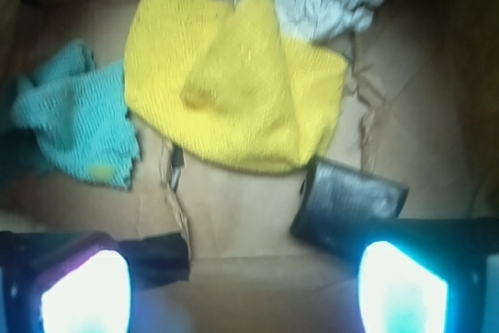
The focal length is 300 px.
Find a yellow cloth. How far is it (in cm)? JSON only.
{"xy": [243, 95], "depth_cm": 13.1}
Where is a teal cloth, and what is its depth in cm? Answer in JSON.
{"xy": [58, 116], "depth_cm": 15.4}
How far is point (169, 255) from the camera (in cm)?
15.4
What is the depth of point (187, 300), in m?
0.154
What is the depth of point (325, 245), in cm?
13.6
